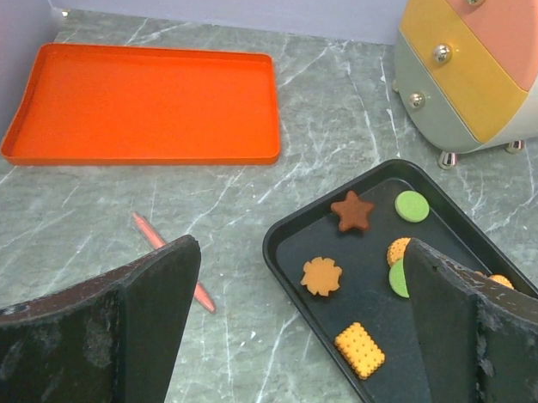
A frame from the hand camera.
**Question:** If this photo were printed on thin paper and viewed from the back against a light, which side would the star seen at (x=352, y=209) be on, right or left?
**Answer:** Left.

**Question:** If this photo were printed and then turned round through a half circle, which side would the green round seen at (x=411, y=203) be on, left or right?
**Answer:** Left.

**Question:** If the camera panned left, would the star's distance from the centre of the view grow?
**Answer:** Yes.

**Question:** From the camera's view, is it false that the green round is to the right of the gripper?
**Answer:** No.

